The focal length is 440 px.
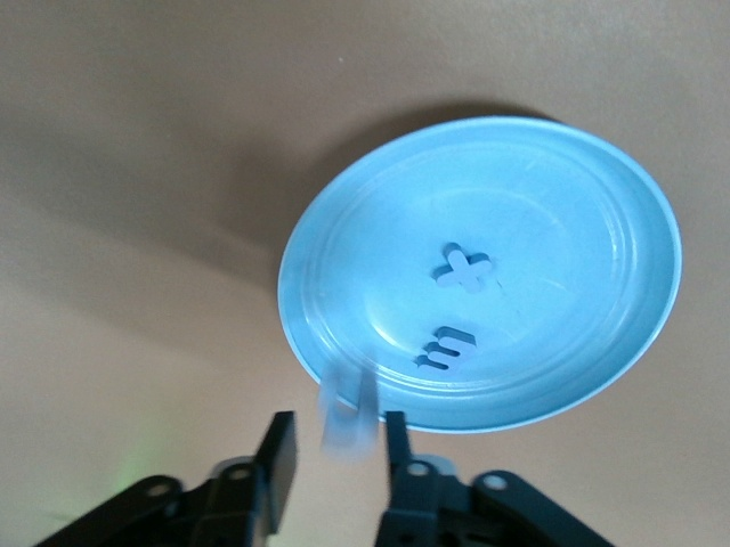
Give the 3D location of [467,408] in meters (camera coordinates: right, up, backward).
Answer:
(0.063, -0.084, -0.278)

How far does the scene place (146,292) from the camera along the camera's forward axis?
0.255 meters

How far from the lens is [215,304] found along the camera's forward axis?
25.9cm

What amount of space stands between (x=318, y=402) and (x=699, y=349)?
242 millimetres

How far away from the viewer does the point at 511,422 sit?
27.1cm

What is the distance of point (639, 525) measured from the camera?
38.3 cm

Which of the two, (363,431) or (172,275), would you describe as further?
(172,275)

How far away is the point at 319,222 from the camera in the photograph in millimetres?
206

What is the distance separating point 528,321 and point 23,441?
0.390m

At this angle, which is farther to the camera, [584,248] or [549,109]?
[584,248]

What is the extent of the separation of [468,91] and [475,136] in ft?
0.068

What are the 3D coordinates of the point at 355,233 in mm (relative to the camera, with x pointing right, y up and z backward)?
(-6, 21, -217)

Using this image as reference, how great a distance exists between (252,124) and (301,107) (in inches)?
0.95

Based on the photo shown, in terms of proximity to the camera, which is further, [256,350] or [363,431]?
[256,350]

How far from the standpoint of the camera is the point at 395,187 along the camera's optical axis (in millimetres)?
202

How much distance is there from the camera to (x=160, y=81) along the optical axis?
19.0 cm

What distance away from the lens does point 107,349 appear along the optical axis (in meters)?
0.283

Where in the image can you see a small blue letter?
(347, 413)
